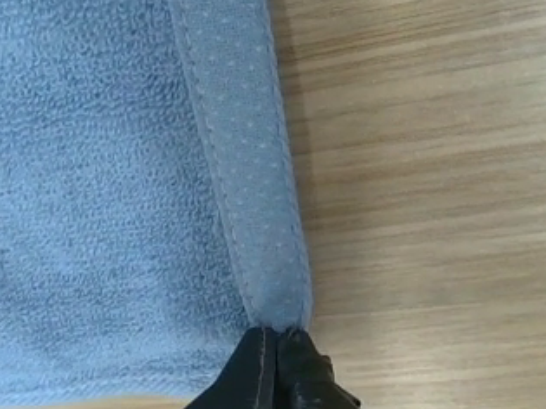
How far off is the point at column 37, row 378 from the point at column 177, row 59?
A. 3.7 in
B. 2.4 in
A. 3.7 in
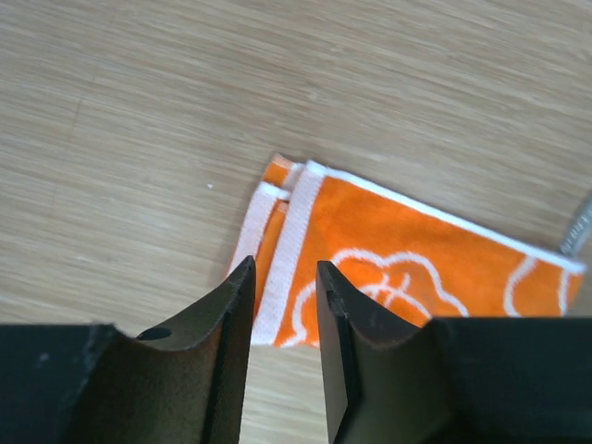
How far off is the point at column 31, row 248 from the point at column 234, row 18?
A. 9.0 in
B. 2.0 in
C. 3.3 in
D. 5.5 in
A. 9.0 in
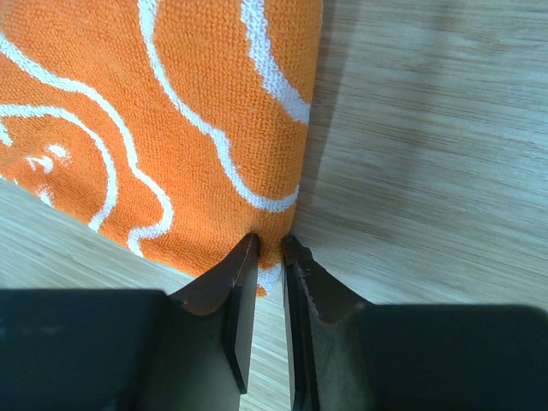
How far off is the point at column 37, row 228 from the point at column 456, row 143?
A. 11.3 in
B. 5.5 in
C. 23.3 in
A. 11.3 in
